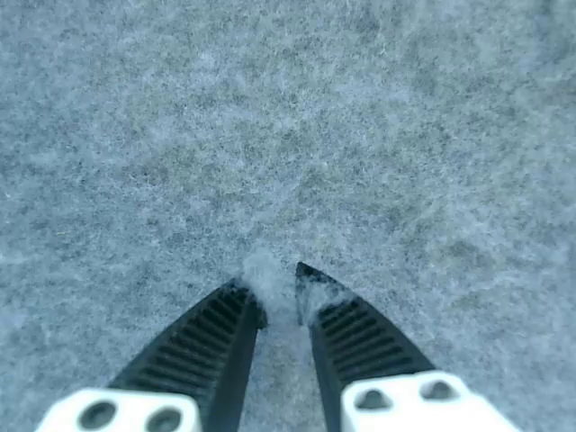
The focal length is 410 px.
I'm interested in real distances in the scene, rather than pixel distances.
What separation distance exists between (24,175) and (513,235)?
0.167 m

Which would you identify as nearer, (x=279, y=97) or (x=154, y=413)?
(x=154, y=413)

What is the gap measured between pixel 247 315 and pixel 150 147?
0.225 feet

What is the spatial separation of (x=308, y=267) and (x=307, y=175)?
0.031 metres

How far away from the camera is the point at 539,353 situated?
0.126 m

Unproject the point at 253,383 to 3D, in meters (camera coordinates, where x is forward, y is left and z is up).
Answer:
(0.134, 0.011, -0.055)

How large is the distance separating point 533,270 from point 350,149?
6.9 centimetres

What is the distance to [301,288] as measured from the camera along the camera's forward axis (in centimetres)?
12.5

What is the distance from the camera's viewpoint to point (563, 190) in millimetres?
128

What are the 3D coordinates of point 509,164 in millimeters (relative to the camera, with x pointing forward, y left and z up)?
(130, -71, 16)

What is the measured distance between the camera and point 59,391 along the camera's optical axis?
139 millimetres

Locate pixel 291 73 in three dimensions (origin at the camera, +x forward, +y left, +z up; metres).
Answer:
(0.139, -0.001, 0.049)

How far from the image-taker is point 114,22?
146 mm

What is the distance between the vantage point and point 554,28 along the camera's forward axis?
132 millimetres

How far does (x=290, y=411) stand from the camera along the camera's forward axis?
13.2cm

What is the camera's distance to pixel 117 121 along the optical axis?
0.471ft

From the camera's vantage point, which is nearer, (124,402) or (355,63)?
(124,402)

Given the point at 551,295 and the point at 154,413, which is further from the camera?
the point at 551,295

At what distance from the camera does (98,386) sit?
13.9 centimetres

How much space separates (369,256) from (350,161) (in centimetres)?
3.2

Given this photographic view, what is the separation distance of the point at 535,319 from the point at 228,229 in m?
0.102
